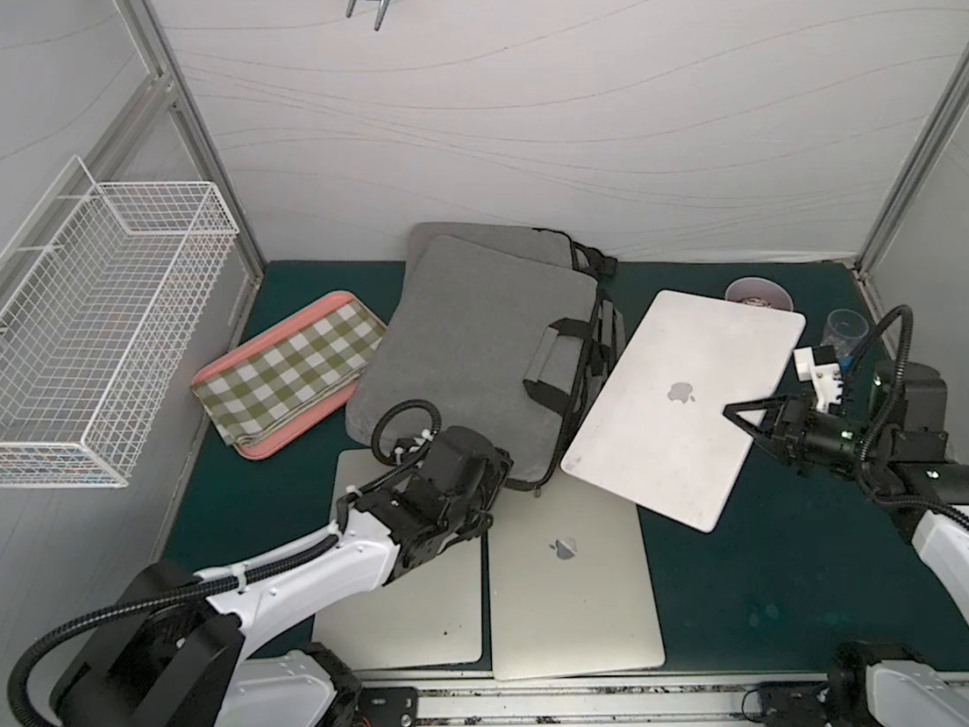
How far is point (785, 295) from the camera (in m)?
1.11
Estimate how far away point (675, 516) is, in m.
0.73
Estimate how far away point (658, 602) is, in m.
0.84
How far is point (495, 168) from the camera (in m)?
1.10
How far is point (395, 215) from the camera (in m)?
1.16
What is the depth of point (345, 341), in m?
1.12
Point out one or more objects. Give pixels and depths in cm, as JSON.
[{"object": "grey laptop sleeve bag", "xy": [519, 350], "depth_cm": 98.1}, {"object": "grey zippered laptop bag", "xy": [557, 246], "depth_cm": 116.0}, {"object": "green checkered cloth", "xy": [253, 395], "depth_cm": 104.2}, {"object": "pink bowl with contents", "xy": [766, 292], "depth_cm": 114.3}, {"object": "clear plastic cup", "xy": [839, 329], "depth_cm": 106.8}]
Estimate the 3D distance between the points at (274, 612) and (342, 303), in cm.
75.2
